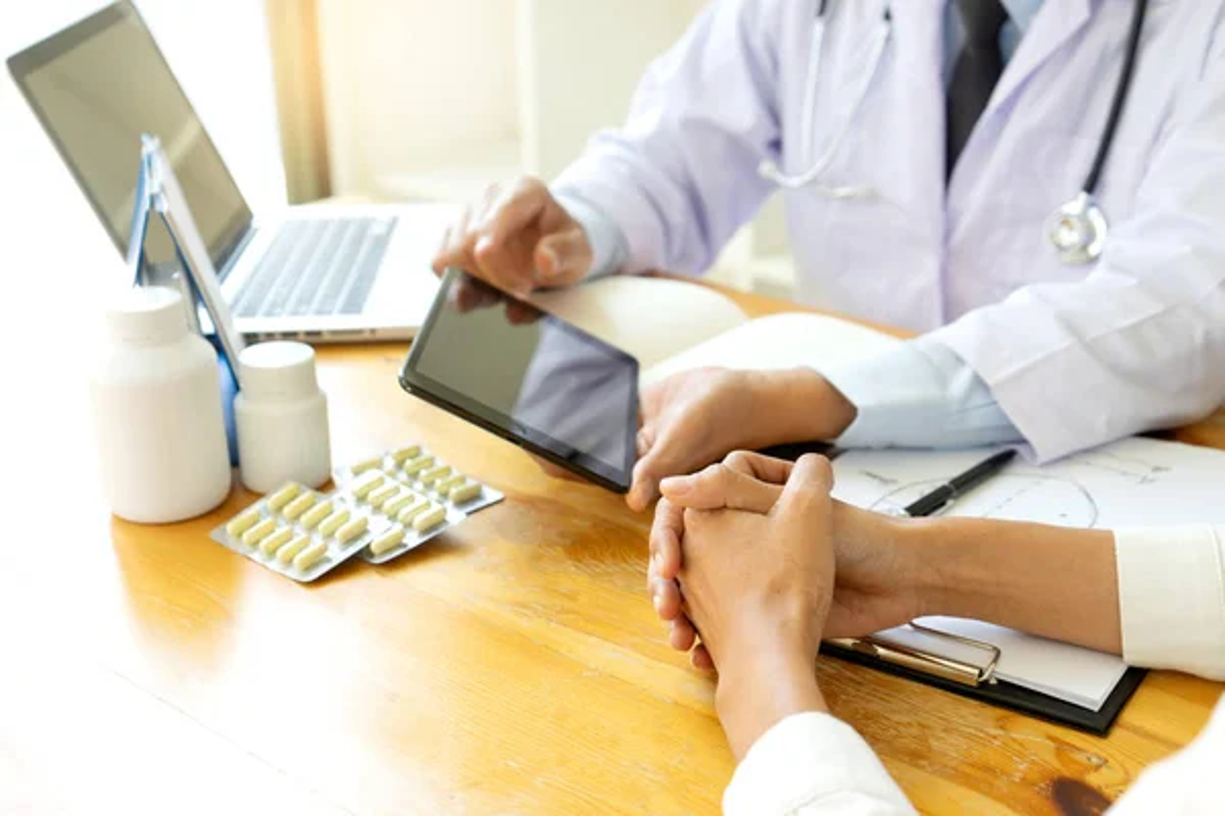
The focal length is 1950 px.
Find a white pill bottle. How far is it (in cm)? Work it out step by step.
Pixel: (158, 413)
Edges: (143, 288), (170, 521)
Span in the image = √((170 − 143)² + (521 − 288)²) = 235 px
Real span ≈ 14.8 cm
Depth = focal length × real span / span in the image = 1950 × 14.8 / 235 = 122.8 cm
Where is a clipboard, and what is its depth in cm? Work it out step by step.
Pixel: (981, 680)
Edges: (821, 643), (1119, 708)
Span in the image = √((1119 − 821)² + (708 − 643)²) = 305 px
Real span ≈ 17.4 cm
Depth = focal length × real span / span in the image = 1950 × 17.4 / 305 = 111.2 cm
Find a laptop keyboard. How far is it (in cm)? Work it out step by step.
Pixel: (317, 268)
Edges: (233, 307), (395, 225)
Span in the image = √((395 − 233)² + (307 − 225)²) = 182 px
Real span ≈ 15.5 cm
Depth = focal length × real span / span in the image = 1950 × 15.5 / 182 = 166.1 cm
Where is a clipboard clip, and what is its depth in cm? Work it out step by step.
Pixel: (925, 657)
Edges: (825, 641), (997, 666)
Span in the image = √((997 − 825)² + (666 − 641)²) = 174 px
Real span ≈ 9.9 cm
Depth = focal length × real span / span in the image = 1950 × 9.9 / 174 = 110.9 cm
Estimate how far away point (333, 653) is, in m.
1.135
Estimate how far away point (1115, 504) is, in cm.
126.8
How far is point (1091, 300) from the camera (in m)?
1.397
